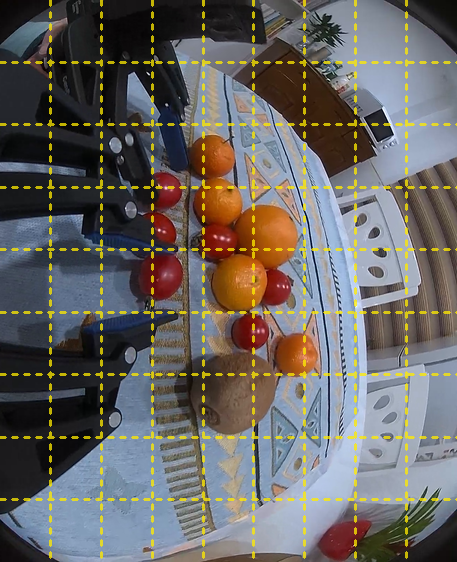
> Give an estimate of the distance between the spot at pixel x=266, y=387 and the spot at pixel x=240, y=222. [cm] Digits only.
13.1
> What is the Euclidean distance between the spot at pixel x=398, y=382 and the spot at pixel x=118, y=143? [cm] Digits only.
69.9
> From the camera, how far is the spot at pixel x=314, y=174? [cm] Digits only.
42.3
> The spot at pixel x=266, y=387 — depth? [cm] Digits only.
12.4
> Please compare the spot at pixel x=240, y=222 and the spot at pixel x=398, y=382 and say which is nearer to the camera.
spot at pixel x=240, y=222
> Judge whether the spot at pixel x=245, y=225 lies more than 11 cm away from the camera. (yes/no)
Yes
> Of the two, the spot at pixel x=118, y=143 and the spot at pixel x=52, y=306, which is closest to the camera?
spot at pixel x=118, y=143
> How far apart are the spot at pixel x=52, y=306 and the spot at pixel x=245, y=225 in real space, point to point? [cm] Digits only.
15.4
